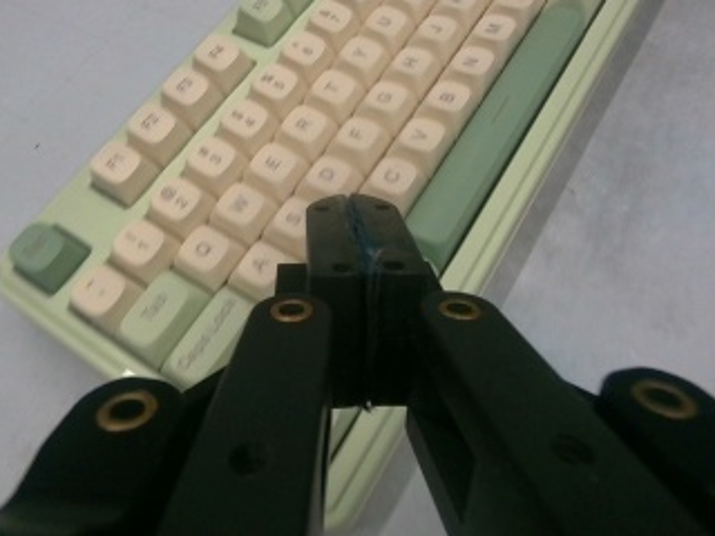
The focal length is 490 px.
> The long green bar seen at (497,110) is how far from the spot at pixel (374,206) (m)? Round it. Format: JSON
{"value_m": 0.08}
> The spot at pixel (253,255) is how far from the green key seen at (48,253) (m)? Round it. Format: JSON
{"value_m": 0.07}
> The spot at pixel (447,74) is how far from the spot at pixel (617,204) (m)? Round it. Format: JSON
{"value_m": 0.08}
> The spot at pixel (130,85) is how far from the spot at pixel (61,81) (m)? Round it. Format: JSON
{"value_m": 0.04}
> Depth of the spot at pixel (374,206) from the viewer (m)? Round it. Format: JSON
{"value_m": 0.12}
> Please compare the spot at pixel (61,81) and the long green bar seen at (497,110) and say which is nearer to the camera. Format: JSON
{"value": "long green bar seen at (497,110)"}
